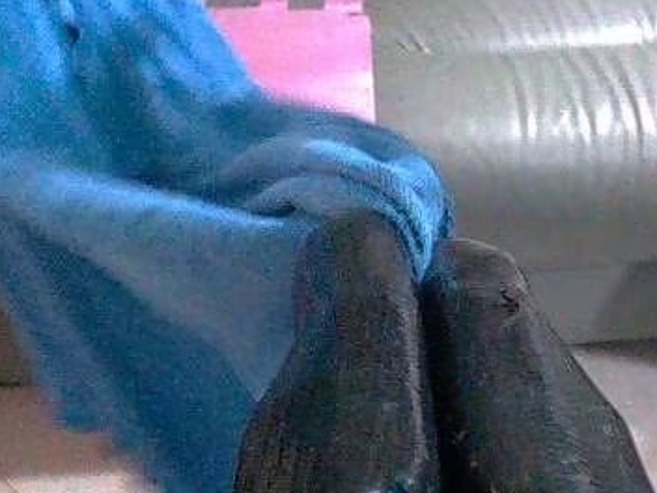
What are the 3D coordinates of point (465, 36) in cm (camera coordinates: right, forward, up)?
(15.8, 86.4, 24.2)

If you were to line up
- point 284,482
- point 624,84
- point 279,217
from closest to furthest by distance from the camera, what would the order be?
point 284,482 → point 279,217 → point 624,84

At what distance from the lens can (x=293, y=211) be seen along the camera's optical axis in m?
0.10

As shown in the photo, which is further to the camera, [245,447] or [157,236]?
[157,236]

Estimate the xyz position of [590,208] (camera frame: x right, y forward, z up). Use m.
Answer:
(0.265, 0.759, 0.039)

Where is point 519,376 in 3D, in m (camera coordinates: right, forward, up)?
(0.016, 0.065, -0.011)

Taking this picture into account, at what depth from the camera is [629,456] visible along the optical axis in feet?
0.20

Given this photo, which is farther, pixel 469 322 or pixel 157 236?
pixel 157 236

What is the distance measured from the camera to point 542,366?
67mm

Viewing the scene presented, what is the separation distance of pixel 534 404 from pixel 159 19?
0.16m

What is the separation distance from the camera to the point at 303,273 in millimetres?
83

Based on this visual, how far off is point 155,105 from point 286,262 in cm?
9.9

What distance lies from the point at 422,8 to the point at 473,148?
0.27m

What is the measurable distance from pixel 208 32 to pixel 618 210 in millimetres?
651

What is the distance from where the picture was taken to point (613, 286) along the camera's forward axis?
0.86 meters

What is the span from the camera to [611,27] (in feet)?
2.87

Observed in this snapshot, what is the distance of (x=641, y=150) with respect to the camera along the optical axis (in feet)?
2.43

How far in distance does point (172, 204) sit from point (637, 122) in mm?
710

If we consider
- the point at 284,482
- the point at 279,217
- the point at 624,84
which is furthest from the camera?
the point at 624,84

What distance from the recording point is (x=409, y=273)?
0.267 ft

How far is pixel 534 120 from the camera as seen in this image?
75.5 centimetres

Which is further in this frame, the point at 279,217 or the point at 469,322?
the point at 279,217

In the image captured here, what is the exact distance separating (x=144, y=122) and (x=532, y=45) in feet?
2.45
